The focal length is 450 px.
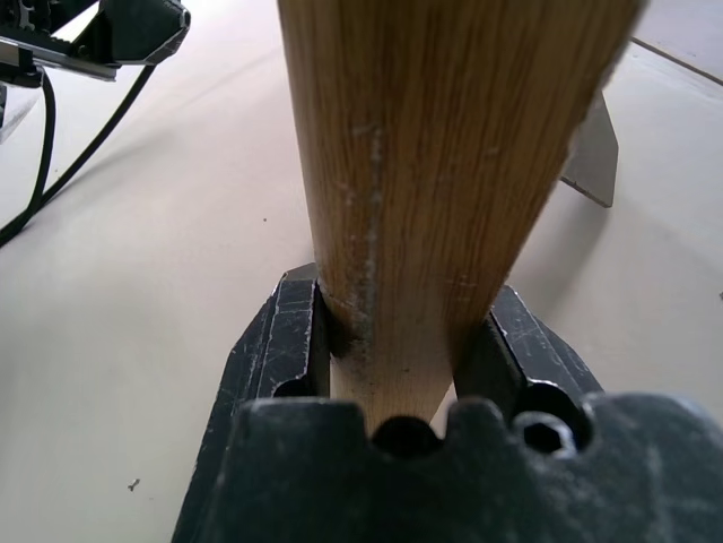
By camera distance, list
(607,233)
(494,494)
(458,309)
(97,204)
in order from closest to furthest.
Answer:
(494,494)
(458,309)
(607,233)
(97,204)

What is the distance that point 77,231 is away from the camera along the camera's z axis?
0.849 feet

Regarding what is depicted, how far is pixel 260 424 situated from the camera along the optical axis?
5.5 cm

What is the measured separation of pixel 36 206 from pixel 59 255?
0.176 feet

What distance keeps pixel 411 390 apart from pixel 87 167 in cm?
28.6

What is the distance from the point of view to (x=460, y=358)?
85 millimetres

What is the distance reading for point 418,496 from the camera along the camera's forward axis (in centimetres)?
4.8

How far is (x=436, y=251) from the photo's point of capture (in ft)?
0.198

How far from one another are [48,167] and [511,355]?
0.325 metres

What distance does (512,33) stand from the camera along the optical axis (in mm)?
44

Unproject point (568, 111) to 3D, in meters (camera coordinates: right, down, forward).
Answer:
(0.025, -0.019, 0.052)

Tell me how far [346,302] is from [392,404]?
0.040 m

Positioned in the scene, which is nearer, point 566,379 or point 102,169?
point 566,379

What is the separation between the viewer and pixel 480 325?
0.076m

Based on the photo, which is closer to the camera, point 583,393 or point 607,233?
point 583,393

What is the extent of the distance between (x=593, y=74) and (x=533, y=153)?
0.011 meters

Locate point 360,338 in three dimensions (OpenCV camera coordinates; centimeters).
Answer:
(0.1, 1.1, 7.5)

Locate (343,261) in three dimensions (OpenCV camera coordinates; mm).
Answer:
(-2, -1, 63)

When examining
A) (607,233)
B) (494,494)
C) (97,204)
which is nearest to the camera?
(494,494)

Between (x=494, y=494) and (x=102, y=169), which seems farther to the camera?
(x=102, y=169)

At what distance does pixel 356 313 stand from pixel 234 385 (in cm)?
2.1

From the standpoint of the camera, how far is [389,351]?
0.078 meters

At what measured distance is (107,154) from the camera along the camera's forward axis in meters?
0.288
